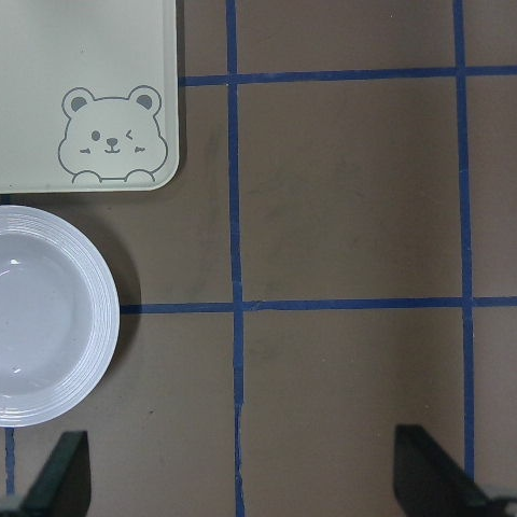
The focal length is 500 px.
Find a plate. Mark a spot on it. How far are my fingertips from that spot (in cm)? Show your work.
Where the fingertips would meet: pixel (239, 442), depth ≈ 16.0 cm
Plate: pixel (11, 309), depth ≈ 52.5 cm
Forward = object depth − fingertip depth = 52.5 − 16.0 = 36.5 cm
Right of the fingertips ≈ -21.6 cm
Down from the fingertips ≈ -0.3 cm
Total distance = √(forward² + right² + down²) = √(36.5² + (-21.6)² + (-0.3)²) = 42.4 cm
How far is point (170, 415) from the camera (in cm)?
52.5
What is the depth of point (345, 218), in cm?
51.9
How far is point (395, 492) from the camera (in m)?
0.15
